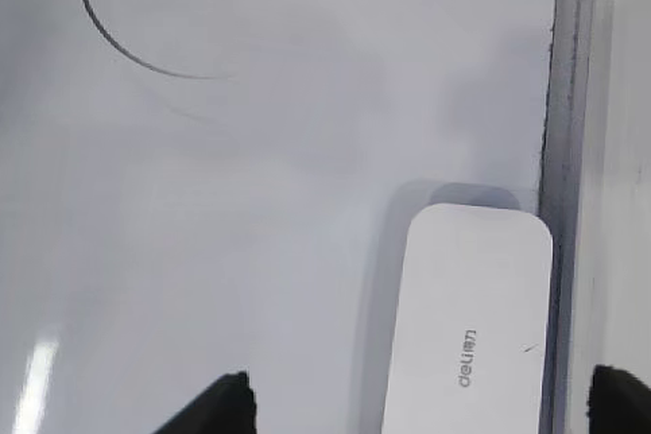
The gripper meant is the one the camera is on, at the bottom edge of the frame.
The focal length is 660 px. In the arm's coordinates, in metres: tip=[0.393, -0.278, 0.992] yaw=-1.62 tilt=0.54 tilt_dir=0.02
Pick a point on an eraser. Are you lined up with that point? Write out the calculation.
Eraser: at (465, 369)
Going straight down, the gripper lands at: (426, 379)
Gap right in the picture ≈ 0.016 m
Gap up in the picture ≈ 0.004 m
Picture right, in the arm's axes = (cos(yaw), sin(yaw)) = (cos(-1.62), sin(-1.62)) = (-0.049, -0.999)
Picture up, in the arm's axes = (-sin(yaw), cos(yaw)) = (0.999, -0.049)
Move = gap right × picture right + gap up × picture up = 0.016 × (-0.049, -0.999) + 0.004 × (0.999, -0.049) = (0.003, -0.016) m
Goal = tip + move = (0.393, -0.278) + (0.003, -0.016) = (0.396, -0.294) m
Distance to move = √(0.003² + (-0.016)²) = 0.016 m
Lined up (within 0.02 m)? 0.016 < 0.02, so yes
